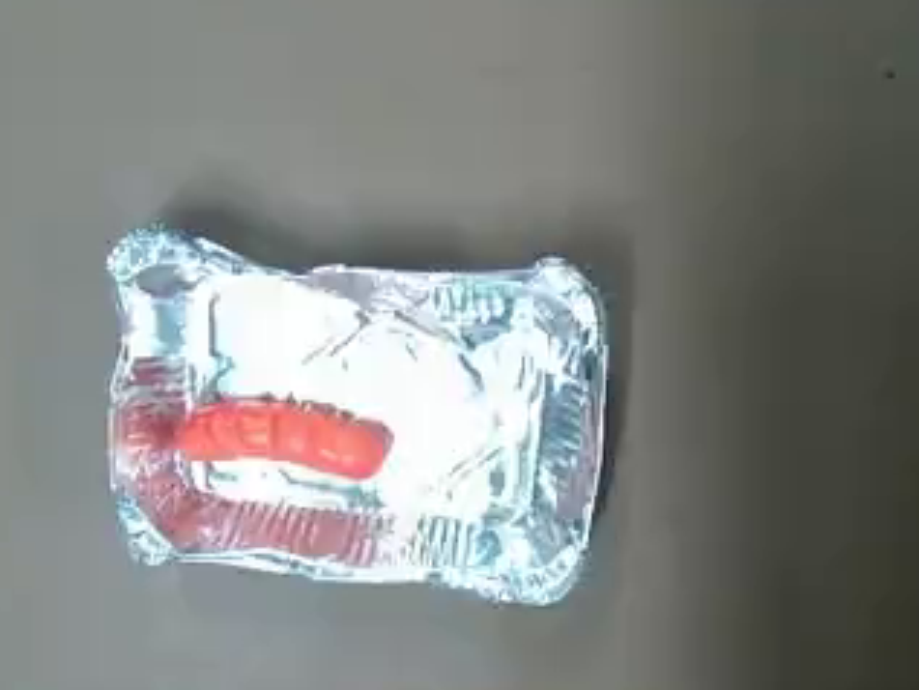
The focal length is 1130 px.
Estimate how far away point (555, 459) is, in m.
0.530
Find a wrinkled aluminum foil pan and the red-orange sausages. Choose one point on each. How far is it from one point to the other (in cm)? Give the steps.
Wrinkled aluminum foil pan: pixel (520, 453), depth ~ 54.1 cm
Red-orange sausages: pixel (285, 439), depth ~ 54.2 cm
Offset across the image ~ 11.3 cm
Depth offset = 54.2 - 54.1 = 0.1 cm
Distance = sqrt(offset across the image**2 + depth offset**2) = sqrt(11.3**2 + 0.1**2) = 11.3 cm
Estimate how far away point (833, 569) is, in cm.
57.1
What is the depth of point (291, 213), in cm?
53.8
